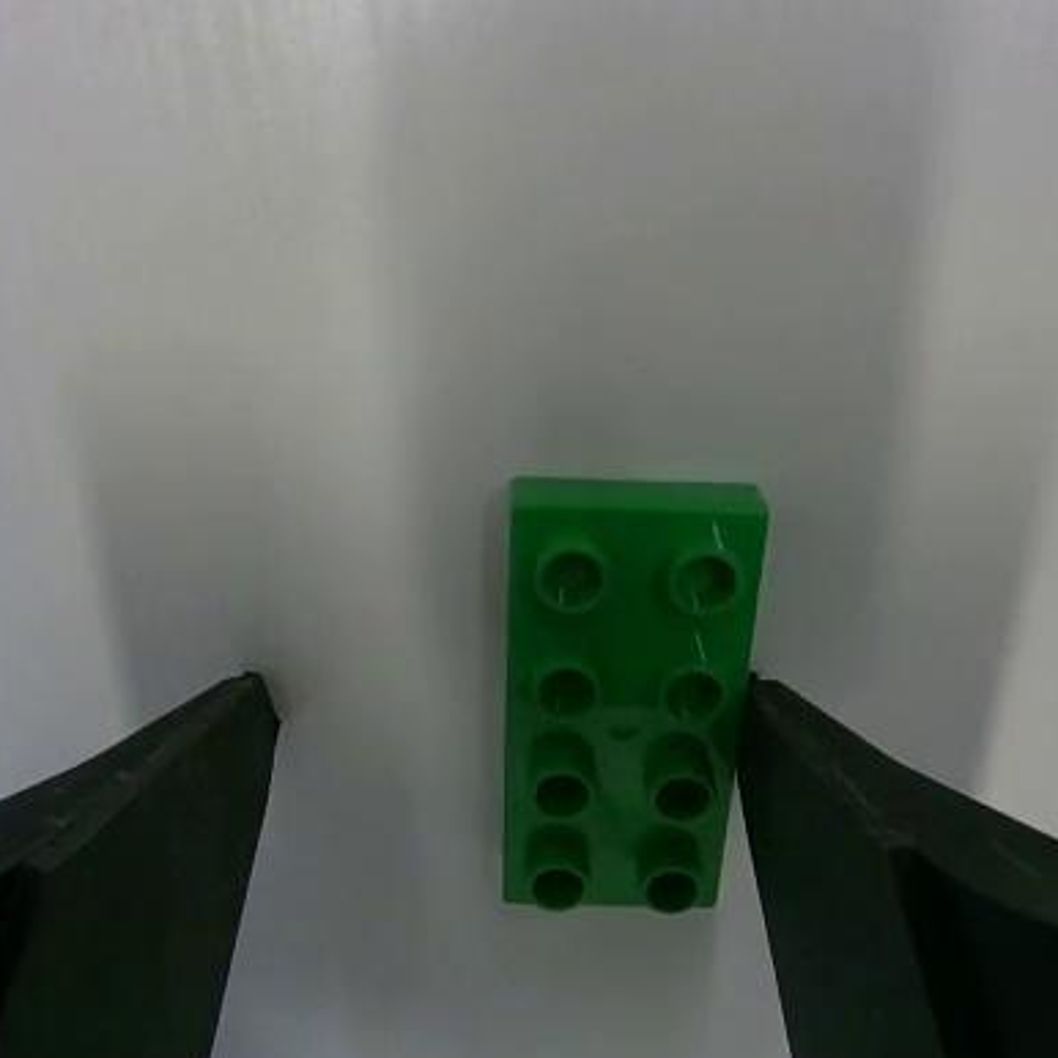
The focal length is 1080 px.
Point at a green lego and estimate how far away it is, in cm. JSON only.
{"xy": [631, 576], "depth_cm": 13.0}
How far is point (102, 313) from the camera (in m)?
0.127
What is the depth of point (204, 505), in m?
0.137
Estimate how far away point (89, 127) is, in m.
0.118
